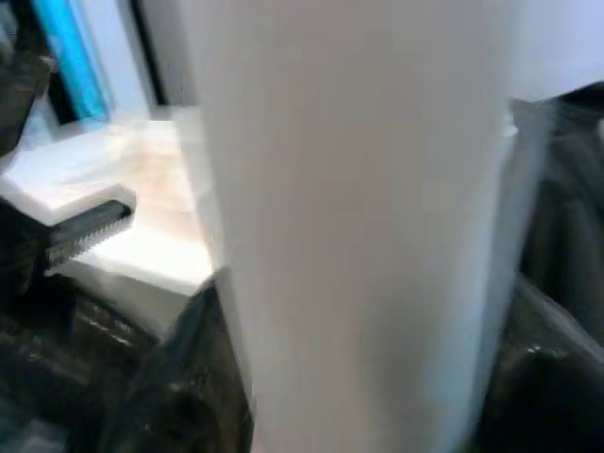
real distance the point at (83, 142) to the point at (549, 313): 782 mm
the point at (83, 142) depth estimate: 690 mm
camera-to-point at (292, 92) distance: 52 mm
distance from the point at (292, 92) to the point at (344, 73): 7 mm
